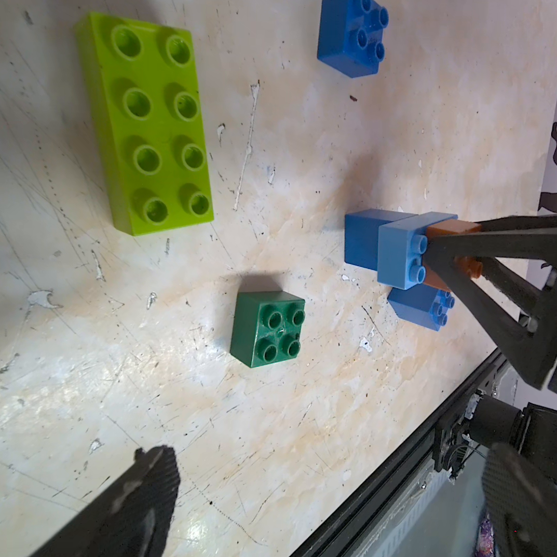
The straight-line distance between the gripper tips and the green square near (268, 318) is 8.3 centimetres.
Your fingertips get to the blue square near (355, 17) if you move the hand 1.5 centimetres to the right, 11.6 centimetres up and 15.2 centimetres forward.
